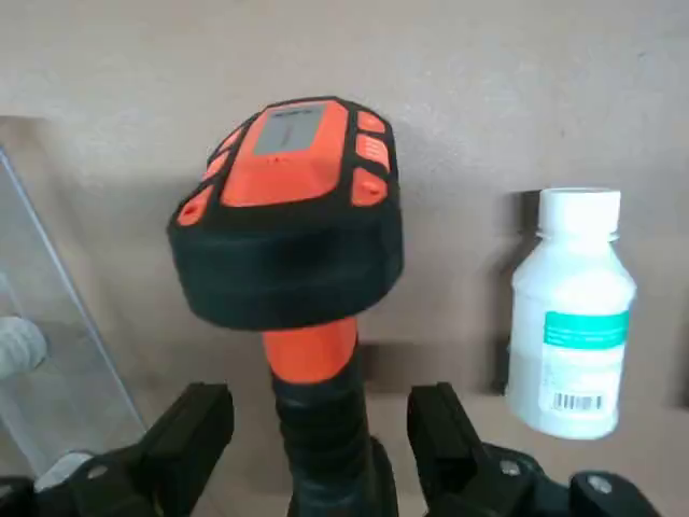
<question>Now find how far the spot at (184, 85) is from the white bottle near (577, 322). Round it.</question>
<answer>Straight line: 8 inches.</answer>
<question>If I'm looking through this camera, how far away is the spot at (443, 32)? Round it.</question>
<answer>7 inches, roughly.</answer>
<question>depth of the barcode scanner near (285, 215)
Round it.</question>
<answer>Maybe 4 inches.</answer>
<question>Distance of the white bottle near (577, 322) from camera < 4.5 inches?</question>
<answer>no</answer>
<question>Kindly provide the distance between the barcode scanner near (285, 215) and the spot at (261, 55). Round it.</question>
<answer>That's roughly 4 inches.</answer>
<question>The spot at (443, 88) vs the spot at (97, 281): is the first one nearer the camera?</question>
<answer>yes</answer>
